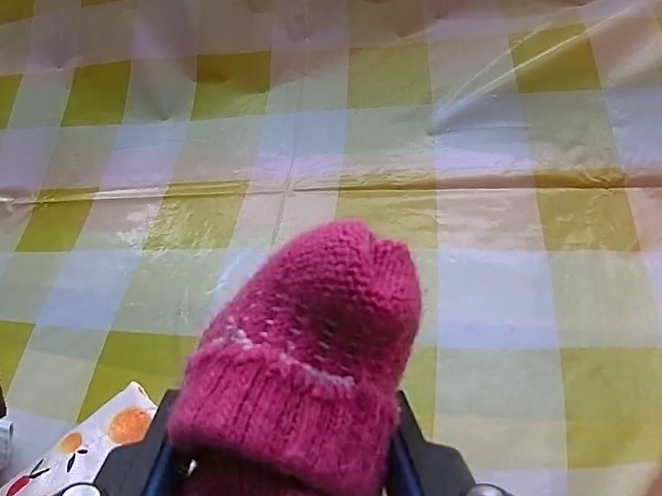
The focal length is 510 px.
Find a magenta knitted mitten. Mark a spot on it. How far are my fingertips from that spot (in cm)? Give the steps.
Where the fingertips would meet: pixel (289, 413), depth ≈ 12.9 cm
Magenta knitted mitten: pixel (303, 396), depth ≈ 8.8 cm
Ahead = object depth - fingertip depth = 8.8 - 12.9 = -4.1 cm
Right of the fingertips ≈ 0.2 cm
Down from the fingertips ≈ -1.5 cm
Distance = √(ahead² + right² + down²) = √((-4.1)² + 0.2² + (-1.5)²) = 4.4 cm
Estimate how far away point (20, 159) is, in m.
0.357
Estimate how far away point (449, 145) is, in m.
0.280
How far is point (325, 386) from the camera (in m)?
0.089
